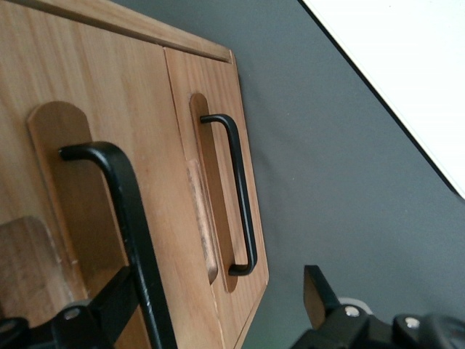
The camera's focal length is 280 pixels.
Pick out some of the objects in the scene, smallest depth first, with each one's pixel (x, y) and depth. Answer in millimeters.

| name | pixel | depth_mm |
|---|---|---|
| wooden cabinet | [134, 78] | 190 |
| white panel | [411, 51] | 302 |

